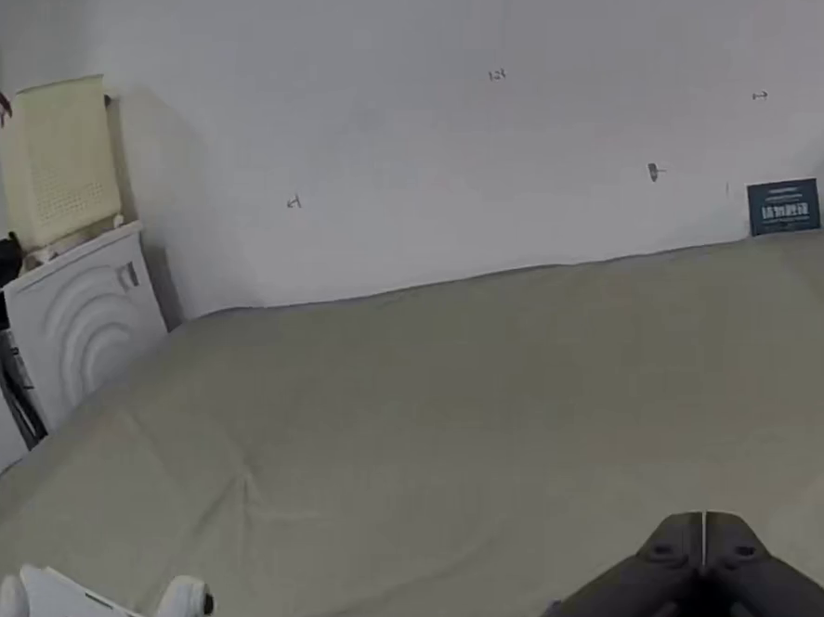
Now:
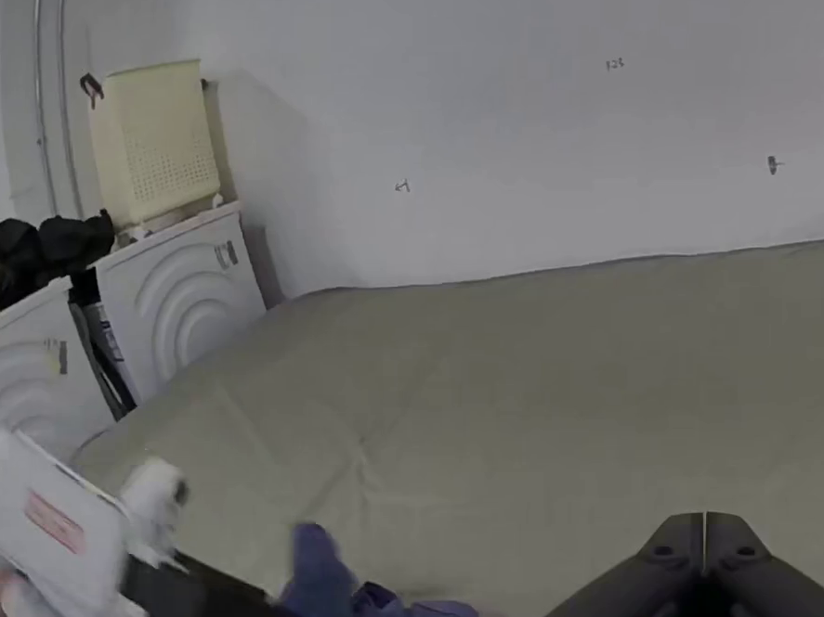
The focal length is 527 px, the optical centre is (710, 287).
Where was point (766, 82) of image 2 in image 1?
[647, 89]
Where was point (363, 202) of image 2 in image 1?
[257, 220]
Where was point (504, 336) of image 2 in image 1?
[386, 351]
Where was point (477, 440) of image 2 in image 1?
[352, 453]
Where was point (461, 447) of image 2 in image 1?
[337, 461]
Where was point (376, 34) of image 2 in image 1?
[269, 48]
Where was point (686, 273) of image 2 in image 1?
[567, 282]
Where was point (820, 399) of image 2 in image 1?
[679, 402]
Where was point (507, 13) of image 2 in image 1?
[394, 25]
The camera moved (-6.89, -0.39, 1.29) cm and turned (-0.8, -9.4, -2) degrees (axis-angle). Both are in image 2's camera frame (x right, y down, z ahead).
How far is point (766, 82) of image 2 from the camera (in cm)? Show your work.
In image 1: (647, 89)
Lens distortion: too large to triangulate
Depth ≈ 115.9 cm
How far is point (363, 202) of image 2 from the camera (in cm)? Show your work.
In image 1: (257, 220)
Lens distortion: too large to triangulate
Depth ≈ 129.0 cm
